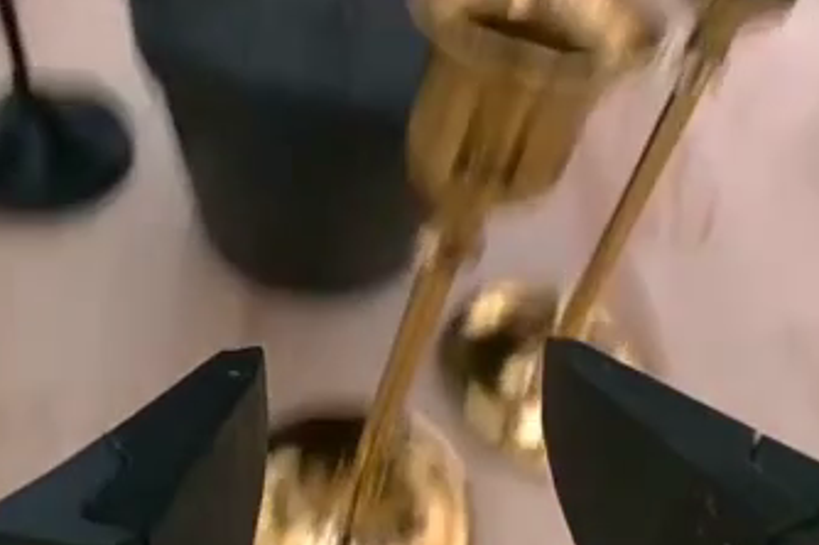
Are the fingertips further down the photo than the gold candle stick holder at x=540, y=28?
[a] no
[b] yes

[b]

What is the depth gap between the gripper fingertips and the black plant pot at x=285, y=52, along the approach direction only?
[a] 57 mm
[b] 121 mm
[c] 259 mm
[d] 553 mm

[b]

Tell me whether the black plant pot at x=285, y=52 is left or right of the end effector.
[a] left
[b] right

[a]

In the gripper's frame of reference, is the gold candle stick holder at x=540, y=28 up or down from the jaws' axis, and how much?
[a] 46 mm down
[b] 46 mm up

[b]

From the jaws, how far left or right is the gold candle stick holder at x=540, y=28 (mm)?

17 mm to the right

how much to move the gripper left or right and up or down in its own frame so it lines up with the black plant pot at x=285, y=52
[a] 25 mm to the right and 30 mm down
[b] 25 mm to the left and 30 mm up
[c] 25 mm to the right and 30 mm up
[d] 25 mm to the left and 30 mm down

[b]

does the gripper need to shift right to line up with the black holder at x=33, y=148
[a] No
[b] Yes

[a]

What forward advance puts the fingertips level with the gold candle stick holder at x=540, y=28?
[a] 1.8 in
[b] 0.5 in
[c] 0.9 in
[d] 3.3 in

[b]

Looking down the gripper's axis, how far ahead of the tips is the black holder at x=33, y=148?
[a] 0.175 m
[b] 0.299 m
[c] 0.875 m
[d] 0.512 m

[a]

